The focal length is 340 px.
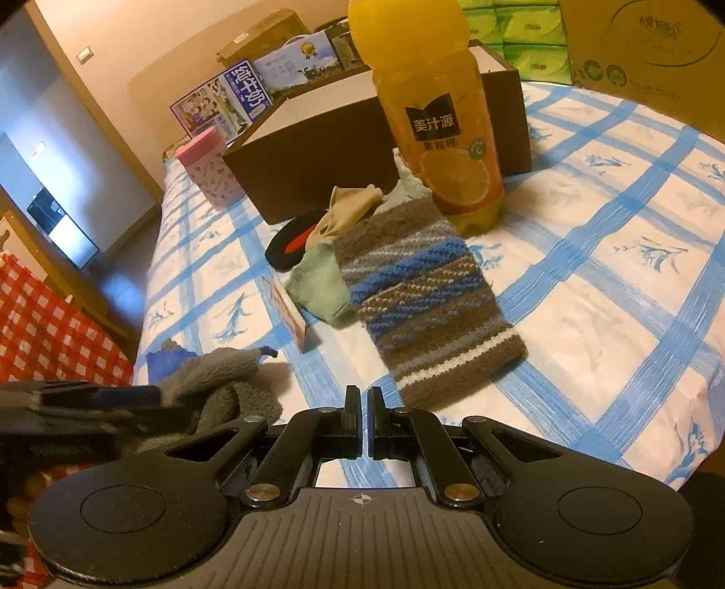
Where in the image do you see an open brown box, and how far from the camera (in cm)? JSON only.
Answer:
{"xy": [313, 168], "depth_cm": 35.5}

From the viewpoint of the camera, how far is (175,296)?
0.43 metres

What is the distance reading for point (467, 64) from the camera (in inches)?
7.43

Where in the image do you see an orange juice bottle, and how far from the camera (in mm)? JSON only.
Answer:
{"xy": [444, 132], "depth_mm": 221}

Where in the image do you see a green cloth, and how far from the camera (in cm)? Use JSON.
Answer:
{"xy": [322, 286], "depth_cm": 28.0}

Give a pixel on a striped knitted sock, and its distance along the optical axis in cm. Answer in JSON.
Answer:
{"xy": [422, 299], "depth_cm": 22.9}

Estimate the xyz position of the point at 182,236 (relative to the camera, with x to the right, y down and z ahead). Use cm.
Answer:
(-33.2, -14.0, 55.5)

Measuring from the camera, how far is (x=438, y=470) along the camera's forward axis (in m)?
0.07

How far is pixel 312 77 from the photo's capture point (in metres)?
0.83

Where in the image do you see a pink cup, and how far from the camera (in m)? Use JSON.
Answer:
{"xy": [211, 168], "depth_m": 0.498}

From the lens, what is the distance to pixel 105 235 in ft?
7.92

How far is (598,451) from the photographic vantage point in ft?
0.48

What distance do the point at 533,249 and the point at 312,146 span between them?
246mm

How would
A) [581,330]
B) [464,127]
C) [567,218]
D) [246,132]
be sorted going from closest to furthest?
[581,330]
[464,127]
[567,218]
[246,132]

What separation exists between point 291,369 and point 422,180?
0.19 m

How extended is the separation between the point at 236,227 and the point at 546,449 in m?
0.50

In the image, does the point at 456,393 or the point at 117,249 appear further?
the point at 117,249

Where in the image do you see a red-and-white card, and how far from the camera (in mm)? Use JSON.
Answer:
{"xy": [290, 313], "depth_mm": 282}

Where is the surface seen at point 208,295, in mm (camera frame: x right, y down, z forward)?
(-191, -21, 391)

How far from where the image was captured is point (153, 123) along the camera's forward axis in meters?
1.32

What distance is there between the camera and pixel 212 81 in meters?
0.78

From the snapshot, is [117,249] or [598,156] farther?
[117,249]

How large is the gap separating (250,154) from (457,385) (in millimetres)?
331
